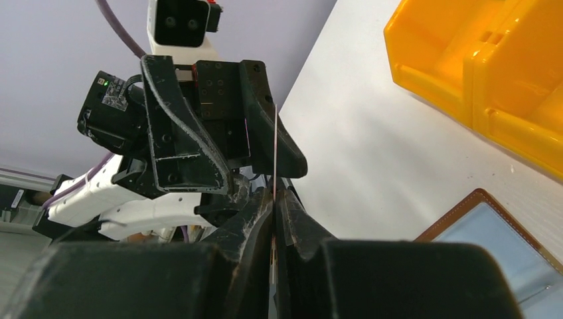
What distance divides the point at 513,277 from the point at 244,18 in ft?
1.980

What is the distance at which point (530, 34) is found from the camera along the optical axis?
183 mm

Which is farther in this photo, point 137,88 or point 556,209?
point 137,88

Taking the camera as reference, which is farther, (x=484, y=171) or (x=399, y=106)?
(x=399, y=106)

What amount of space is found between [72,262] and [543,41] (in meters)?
0.267

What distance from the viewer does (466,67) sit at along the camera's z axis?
0.672 ft

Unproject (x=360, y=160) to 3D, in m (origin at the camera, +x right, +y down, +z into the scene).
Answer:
(0.109, 0.003, 0.386)

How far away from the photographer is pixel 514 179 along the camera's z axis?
0.734ft

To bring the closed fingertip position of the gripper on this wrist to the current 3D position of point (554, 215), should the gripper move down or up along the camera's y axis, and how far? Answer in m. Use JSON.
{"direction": "down", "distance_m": 0.022}

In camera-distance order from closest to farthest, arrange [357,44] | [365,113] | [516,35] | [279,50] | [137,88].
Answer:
[516,35] < [137,88] < [365,113] < [357,44] < [279,50]

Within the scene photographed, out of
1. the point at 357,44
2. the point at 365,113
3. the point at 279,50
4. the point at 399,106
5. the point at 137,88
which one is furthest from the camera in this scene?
the point at 279,50

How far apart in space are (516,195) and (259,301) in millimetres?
246

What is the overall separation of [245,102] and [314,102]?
0.328 metres

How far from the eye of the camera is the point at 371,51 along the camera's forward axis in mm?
433

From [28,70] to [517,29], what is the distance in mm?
752

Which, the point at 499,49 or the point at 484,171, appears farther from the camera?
the point at 484,171

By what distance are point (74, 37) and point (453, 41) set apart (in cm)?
64.2

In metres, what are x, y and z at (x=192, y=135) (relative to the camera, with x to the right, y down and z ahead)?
(-0.057, -0.015, 0.188)

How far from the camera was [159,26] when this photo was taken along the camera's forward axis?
0.758ft

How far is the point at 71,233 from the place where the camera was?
1.490ft

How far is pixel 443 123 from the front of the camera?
0.291m

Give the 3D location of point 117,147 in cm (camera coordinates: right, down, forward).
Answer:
(-16.8, -1.1, 29.5)

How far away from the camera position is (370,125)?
390mm

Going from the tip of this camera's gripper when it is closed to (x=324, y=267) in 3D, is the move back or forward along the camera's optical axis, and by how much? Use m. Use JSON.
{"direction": "back", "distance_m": 0.118}

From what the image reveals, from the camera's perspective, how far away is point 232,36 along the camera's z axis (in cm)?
61.7

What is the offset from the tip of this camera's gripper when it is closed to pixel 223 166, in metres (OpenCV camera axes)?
(-0.031, -0.013, 0.021)

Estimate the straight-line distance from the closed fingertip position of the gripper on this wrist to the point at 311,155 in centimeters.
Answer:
35.6
